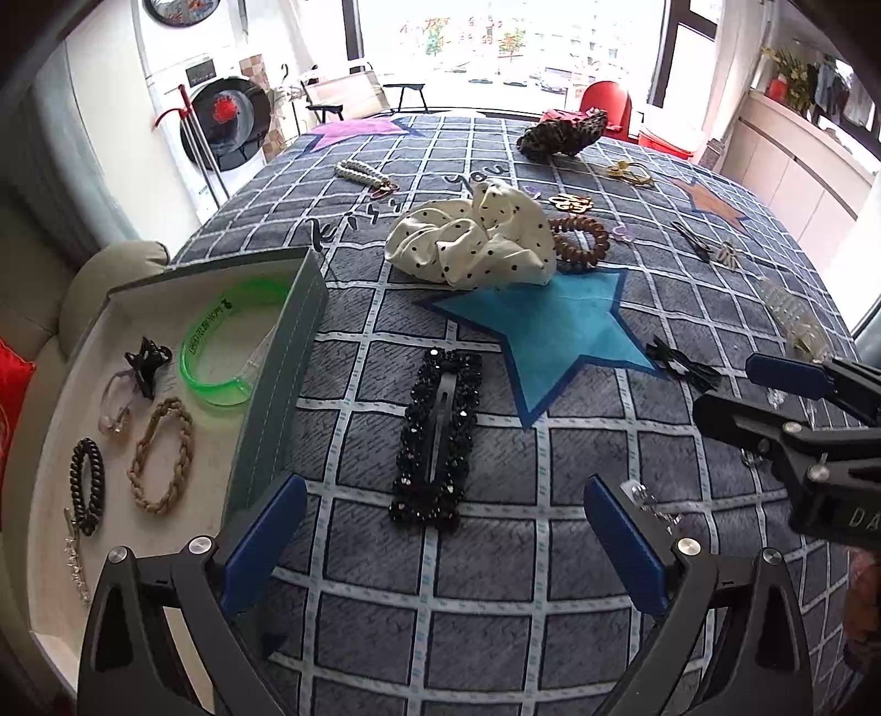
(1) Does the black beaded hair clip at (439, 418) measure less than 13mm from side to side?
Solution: No
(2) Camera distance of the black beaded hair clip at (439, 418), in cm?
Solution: It's about 14.2cm away.
